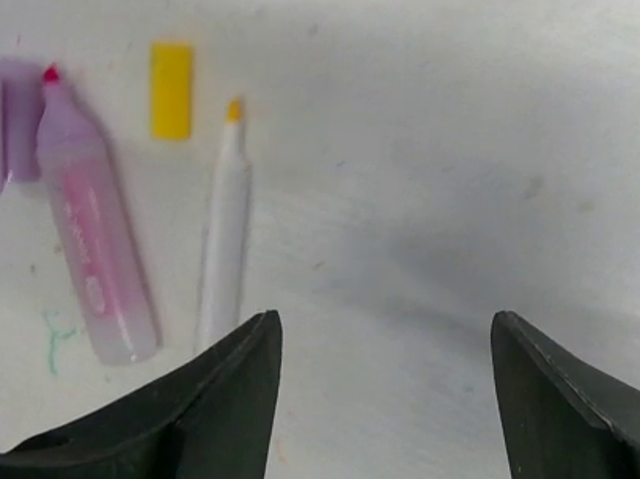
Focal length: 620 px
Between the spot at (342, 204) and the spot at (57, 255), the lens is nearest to the spot at (342, 204).
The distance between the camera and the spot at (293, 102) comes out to 191 mm.
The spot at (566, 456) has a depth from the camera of 85 mm.
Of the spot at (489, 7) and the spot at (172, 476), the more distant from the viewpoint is the spot at (489, 7).
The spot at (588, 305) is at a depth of 174 mm.
